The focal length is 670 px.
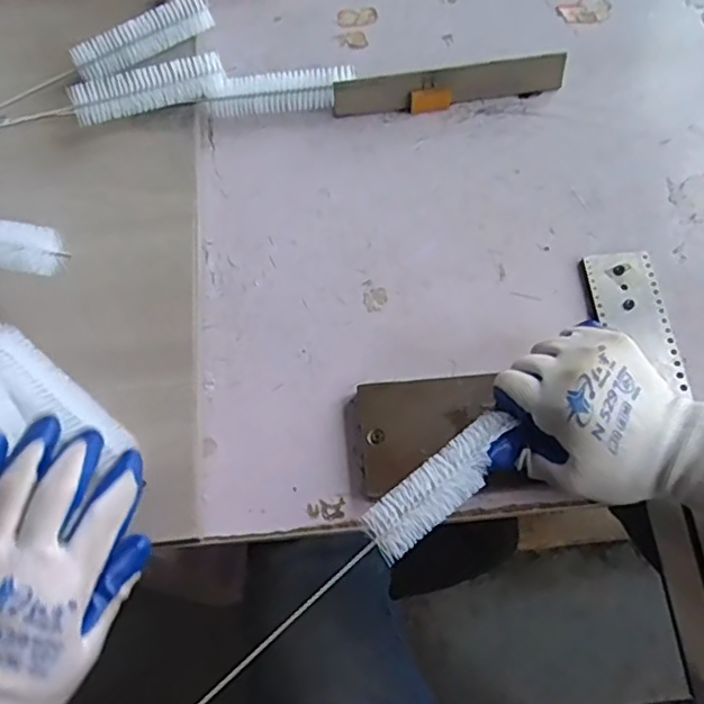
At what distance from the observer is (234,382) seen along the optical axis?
0.489 metres

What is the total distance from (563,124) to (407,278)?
0.678 ft

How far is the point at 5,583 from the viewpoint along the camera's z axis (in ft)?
1.085

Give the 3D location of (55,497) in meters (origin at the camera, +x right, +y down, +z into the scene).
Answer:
(-0.159, 0.078, 0.359)

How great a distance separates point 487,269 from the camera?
516 mm

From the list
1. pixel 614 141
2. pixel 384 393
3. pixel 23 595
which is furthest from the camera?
pixel 614 141

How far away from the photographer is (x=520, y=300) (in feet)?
1.639

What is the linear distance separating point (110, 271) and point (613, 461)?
38.3cm

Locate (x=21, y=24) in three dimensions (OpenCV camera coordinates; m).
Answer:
(-0.310, -0.308, 0.628)

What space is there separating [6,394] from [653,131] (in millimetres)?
545

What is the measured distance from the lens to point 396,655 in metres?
0.535

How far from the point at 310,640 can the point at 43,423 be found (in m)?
0.260

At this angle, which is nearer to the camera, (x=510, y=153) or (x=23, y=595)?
(x=23, y=595)

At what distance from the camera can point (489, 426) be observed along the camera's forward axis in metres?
0.403

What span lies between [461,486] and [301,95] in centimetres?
37.8

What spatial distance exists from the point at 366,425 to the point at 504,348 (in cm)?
11.7

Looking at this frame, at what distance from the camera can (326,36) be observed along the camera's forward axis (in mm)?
639

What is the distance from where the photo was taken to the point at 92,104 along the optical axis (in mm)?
551

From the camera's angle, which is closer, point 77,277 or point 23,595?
point 23,595

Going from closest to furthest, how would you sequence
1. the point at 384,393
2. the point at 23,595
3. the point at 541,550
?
the point at 23,595
the point at 384,393
the point at 541,550

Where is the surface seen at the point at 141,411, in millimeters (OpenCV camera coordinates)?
(-149, 42, 472)

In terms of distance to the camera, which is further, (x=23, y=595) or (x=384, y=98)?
(x=384, y=98)

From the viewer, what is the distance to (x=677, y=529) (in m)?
0.422
